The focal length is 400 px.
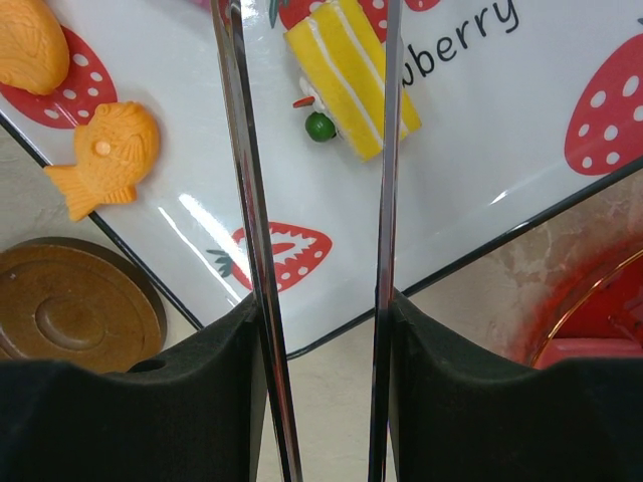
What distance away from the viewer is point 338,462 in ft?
1.02

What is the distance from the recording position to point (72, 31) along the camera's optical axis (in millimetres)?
178

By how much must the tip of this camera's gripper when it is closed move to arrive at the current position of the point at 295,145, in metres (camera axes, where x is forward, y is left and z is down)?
(0.055, 0.016, -0.068)

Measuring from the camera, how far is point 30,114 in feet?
0.60

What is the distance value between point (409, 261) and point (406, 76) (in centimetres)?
10.0

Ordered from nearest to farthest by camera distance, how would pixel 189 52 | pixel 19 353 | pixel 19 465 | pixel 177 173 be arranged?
pixel 19 465 → pixel 189 52 → pixel 177 173 → pixel 19 353

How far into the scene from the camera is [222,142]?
0.663ft

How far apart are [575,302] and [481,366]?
0.18m

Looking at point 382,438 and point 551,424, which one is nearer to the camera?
point 551,424

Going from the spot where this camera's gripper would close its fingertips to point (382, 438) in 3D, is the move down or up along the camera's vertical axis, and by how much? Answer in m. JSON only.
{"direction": "down", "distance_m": 0.043}

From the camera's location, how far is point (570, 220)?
0.23 m

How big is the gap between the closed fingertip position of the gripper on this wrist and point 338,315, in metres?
0.09

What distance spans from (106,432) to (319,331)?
201 millimetres

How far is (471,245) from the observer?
221 mm

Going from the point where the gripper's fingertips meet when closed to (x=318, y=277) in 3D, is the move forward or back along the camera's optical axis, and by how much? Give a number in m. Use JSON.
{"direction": "forward", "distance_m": 0.087}

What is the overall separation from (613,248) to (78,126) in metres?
0.30

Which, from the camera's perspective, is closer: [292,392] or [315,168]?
[315,168]

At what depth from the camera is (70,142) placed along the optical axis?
0.631 feet

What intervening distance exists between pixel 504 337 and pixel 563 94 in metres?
0.15

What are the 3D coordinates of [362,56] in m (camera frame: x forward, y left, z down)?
(0.164, -0.014, -0.079)

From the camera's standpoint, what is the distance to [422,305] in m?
0.25

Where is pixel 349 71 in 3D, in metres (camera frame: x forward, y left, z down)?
(0.166, -0.009, -0.074)

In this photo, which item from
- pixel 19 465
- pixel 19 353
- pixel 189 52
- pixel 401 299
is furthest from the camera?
pixel 19 353

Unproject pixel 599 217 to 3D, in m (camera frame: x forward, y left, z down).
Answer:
(0.233, -0.162, -0.017)

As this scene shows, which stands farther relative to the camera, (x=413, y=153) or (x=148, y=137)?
(x=413, y=153)

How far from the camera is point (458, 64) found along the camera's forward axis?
0.631ft

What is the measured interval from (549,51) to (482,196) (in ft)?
0.25
